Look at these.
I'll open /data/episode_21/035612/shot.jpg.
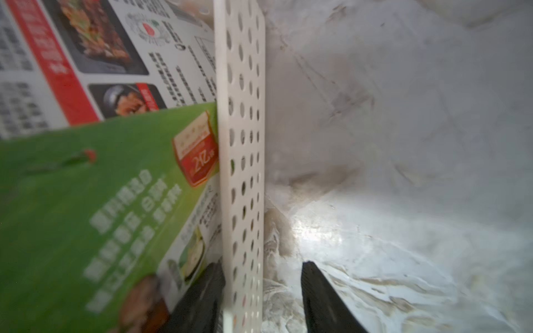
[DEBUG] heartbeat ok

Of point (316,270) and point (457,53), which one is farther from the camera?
Point (457,53) lies farther out.
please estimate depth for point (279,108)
The depth is 0.157 metres.
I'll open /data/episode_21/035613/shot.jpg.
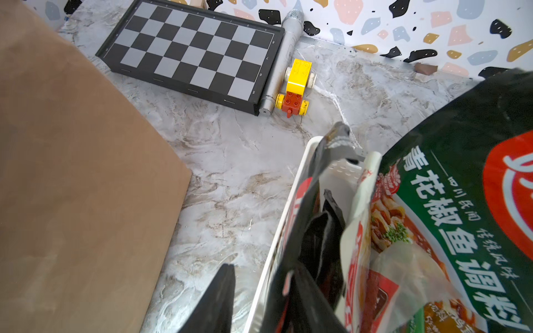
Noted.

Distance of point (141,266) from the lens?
I'd estimate 0.242 metres.
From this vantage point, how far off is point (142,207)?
0.214 metres or so.
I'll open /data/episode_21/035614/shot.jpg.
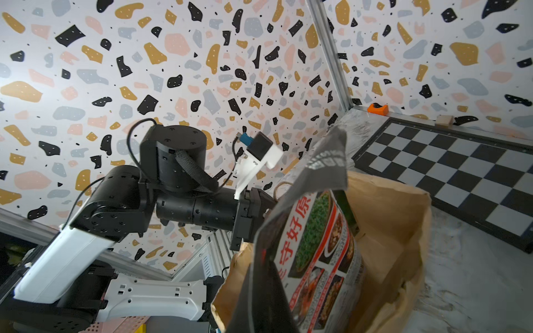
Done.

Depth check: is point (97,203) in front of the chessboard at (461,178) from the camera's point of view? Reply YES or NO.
YES
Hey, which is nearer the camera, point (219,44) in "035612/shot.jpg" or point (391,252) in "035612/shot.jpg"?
point (219,44) in "035612/shot.jpg"
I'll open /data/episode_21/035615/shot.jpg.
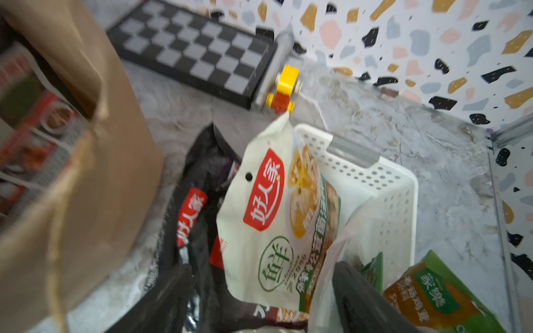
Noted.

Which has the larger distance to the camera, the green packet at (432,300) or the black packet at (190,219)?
The green packet is more distant.
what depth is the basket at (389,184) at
Its depth is about 0.323 metres.
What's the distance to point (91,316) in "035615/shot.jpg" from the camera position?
0.255 metres.
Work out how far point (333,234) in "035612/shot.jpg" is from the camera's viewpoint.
Its depth is about 0.156 metres.
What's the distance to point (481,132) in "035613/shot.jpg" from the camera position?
0.145 metres from the camera.
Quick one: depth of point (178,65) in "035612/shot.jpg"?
The depth is 0.092 metres.
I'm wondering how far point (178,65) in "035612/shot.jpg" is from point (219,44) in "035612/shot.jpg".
Approximately 0.024 metres.
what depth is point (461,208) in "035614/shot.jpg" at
0.368 metres from the camera.
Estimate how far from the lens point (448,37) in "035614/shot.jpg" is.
Approximately 0.410 metres.
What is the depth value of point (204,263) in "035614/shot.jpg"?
Roughly 0.712 metres.
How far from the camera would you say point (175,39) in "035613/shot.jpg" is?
About 0.388 metres.
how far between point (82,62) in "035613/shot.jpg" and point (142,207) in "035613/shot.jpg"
~0.145 metres
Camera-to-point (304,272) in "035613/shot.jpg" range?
It's roughly 0.082 metres from the lens.
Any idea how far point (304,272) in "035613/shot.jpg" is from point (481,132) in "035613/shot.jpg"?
Best guess: 0.178 metres.
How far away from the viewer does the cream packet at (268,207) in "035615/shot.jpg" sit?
The depth is 0.183 metres.
